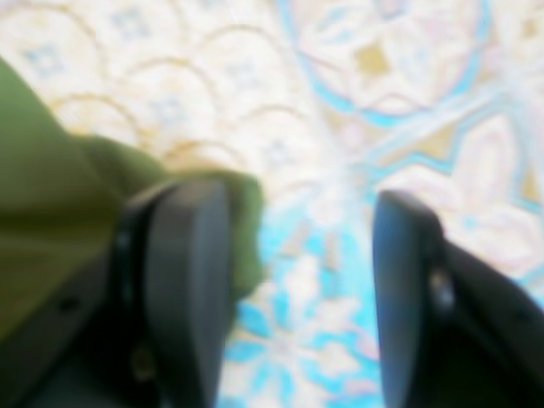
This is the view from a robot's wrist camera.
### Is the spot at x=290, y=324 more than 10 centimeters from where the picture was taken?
yes

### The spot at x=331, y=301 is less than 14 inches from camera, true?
yes

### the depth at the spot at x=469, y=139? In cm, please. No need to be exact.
22

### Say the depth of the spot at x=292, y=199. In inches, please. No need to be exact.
8

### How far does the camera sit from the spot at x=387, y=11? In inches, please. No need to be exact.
8

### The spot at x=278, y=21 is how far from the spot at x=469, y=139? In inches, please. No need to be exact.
3

